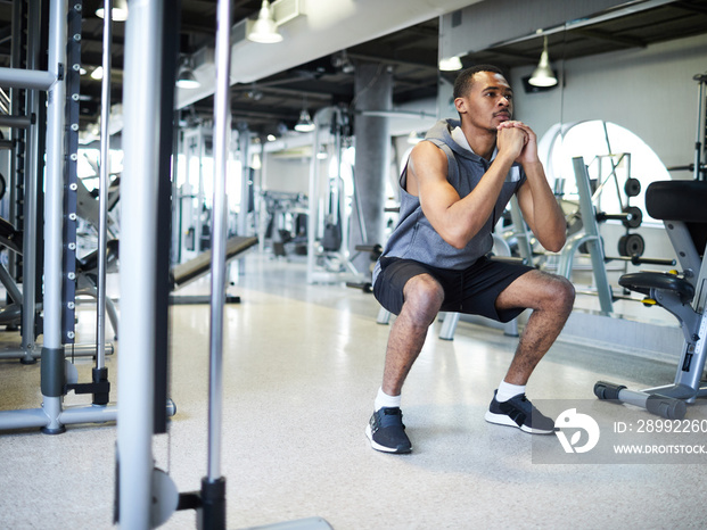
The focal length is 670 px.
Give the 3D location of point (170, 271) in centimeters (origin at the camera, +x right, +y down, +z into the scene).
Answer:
(-26, 1, 94)

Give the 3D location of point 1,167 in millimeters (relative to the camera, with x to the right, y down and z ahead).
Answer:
(-3272, -905, 6226)

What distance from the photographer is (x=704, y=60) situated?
4678 mm

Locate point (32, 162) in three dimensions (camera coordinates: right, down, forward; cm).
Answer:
(-122, -39, 255)

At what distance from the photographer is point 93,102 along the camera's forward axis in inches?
489

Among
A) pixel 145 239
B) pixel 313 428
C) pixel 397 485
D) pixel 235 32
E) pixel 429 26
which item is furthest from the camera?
pixel 429 26

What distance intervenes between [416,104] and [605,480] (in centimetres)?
1119

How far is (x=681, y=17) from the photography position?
457cm

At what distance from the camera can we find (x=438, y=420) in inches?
83.9

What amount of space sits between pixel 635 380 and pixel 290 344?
167cm

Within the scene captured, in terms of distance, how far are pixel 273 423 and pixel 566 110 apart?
3.22m

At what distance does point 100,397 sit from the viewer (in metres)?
1.96

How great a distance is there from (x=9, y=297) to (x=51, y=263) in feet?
7.09

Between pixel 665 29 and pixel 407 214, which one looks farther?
pixel 665 29

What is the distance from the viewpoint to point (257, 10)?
7314 mm

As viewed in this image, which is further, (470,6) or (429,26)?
(429,26)

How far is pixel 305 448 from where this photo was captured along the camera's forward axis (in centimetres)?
181

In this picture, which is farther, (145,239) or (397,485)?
(397,485)

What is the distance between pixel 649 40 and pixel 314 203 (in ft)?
11.7

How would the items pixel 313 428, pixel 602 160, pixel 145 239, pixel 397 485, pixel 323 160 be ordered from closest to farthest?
1. pixel 145 239
2. pixel 397 485
3. pixel 313 428
4. pixel 602 160
5. pixel 323 160

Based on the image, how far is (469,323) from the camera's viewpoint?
4518 millimetres

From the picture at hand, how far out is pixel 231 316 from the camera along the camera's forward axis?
179 inches

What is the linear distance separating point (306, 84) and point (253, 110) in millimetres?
3357
